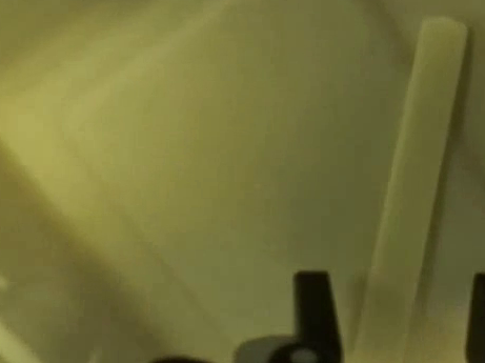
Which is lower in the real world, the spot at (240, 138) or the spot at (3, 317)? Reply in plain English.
The spot at (240, 138) is lower.
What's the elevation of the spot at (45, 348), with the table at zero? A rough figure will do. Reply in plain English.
Its height is 2 centimeters.
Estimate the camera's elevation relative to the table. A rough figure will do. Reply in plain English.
The camera is at 18 centimeters.
